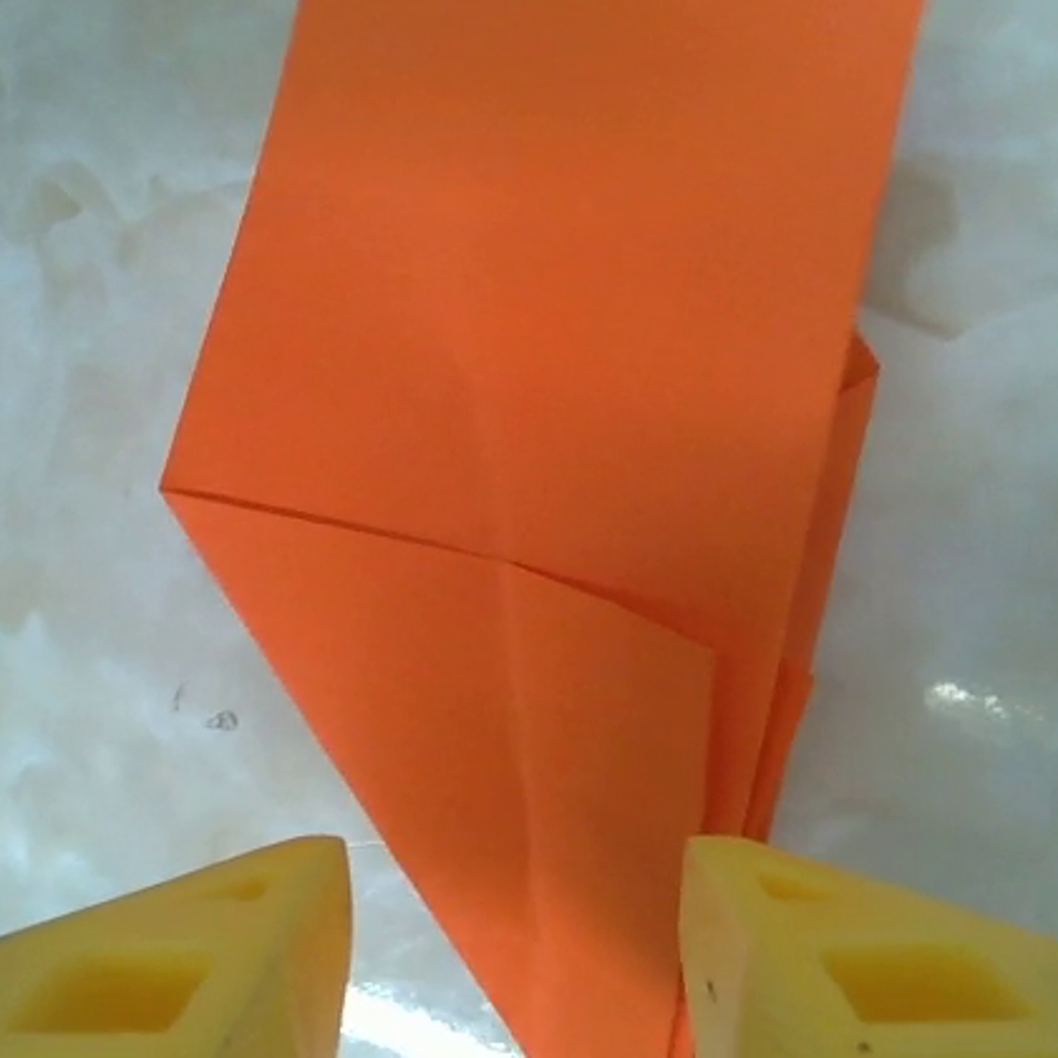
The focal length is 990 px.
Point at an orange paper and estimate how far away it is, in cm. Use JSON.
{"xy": [515, 454], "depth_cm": 13.2}
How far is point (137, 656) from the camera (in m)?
0.180
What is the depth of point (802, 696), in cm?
14.1
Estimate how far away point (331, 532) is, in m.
0.137
